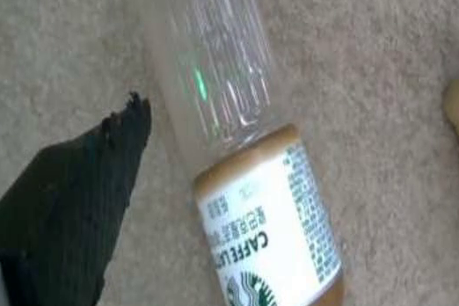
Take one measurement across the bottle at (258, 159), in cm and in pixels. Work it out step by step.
Real size: about 4.7 cm
Edges: (194, 179), (303, 146)
Size in pixels = sqrt((303 - 194)^2 + (179 - 146)^2) = 114 px
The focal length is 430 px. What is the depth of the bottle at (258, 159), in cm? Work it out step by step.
Distance = focal length * real size / size in pixels = 430 * 4.7 / 114 = 17.7 cm
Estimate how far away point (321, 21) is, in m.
0.250
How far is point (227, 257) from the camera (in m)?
0.170
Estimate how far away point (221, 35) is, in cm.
18.0
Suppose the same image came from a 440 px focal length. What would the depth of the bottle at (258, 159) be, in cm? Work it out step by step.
Distance = focal length * real size / size in pixels = 440 * 4.7 / 114 = 18.1 cm
